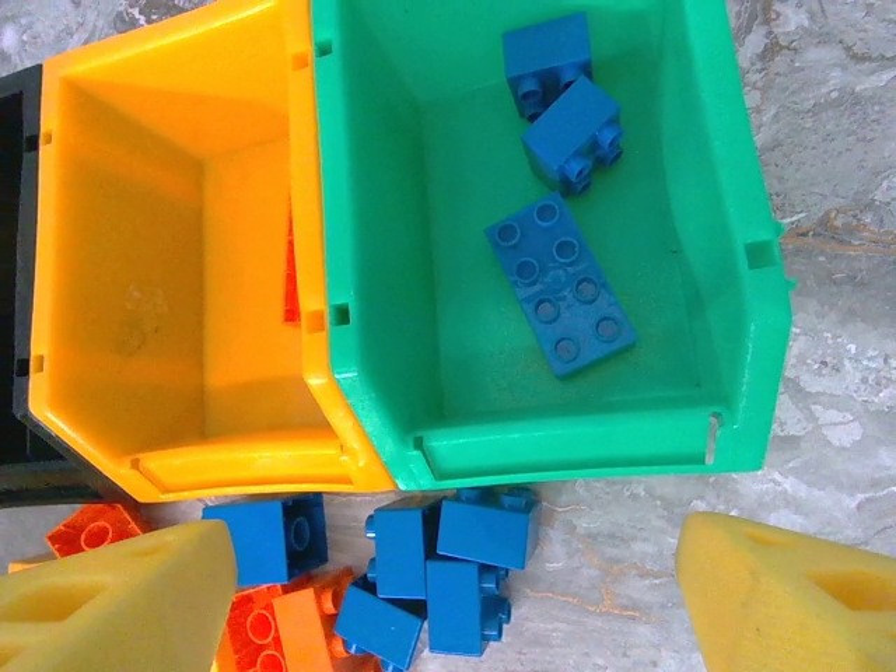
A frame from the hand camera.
how far is the hand from the green bin at 464,448 at the finger tips
I need it in inches. Answer: 3.5
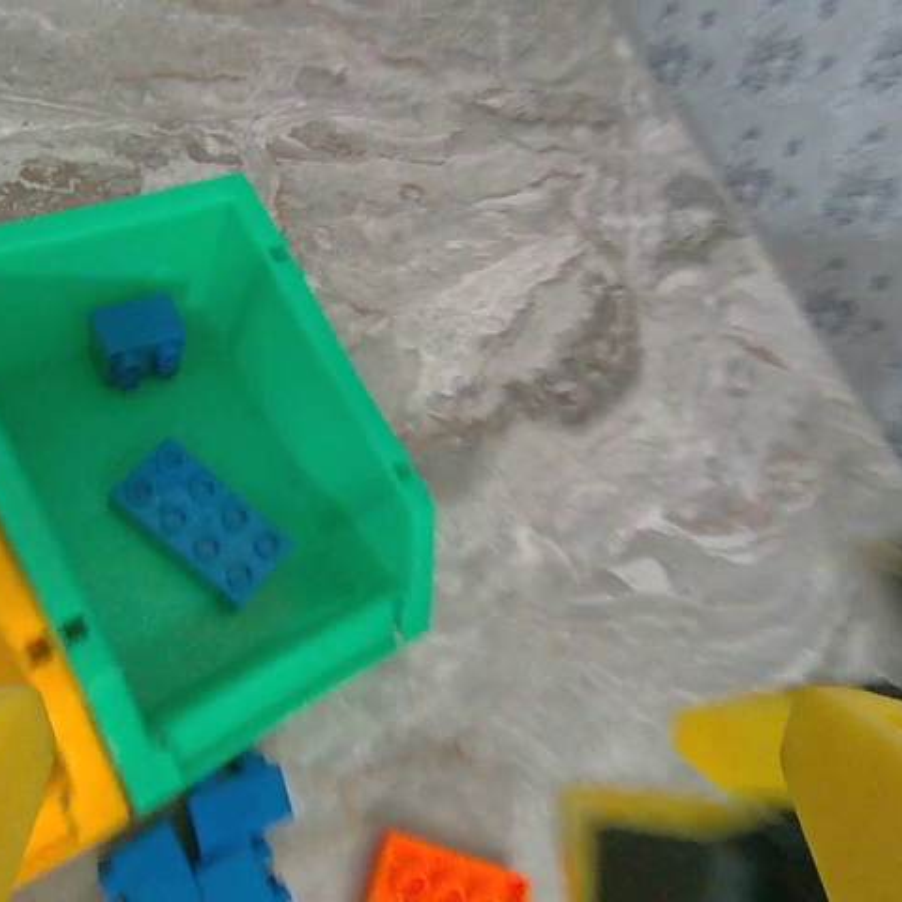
how far is the hand from the long blue brick at 200,523 at the finger tips
I need it in inches. Answer: 7.8
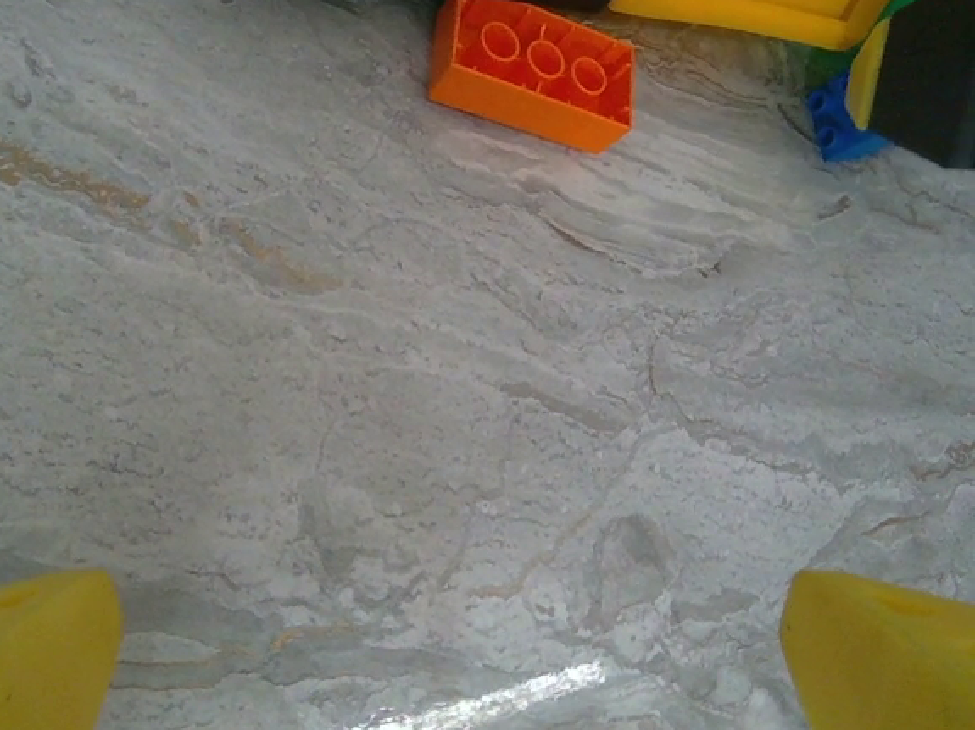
how far is the hand from the orange brick at 534,70 at the finger tips
I need it in inches. Answer: 6.6
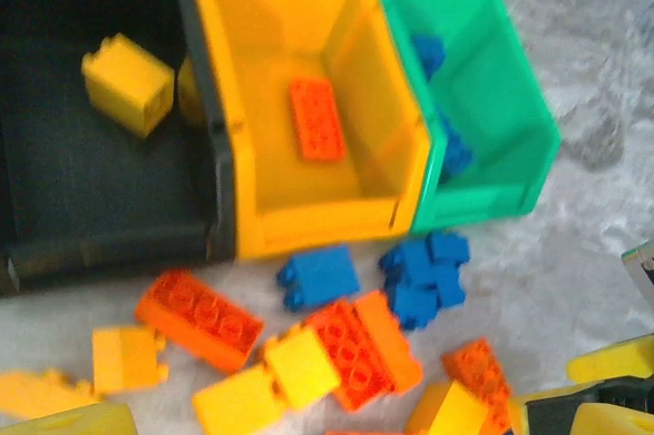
how far is the hand from the yellow brick at 452,419 at the finger tips
I need it in inches. Answer: 8.0
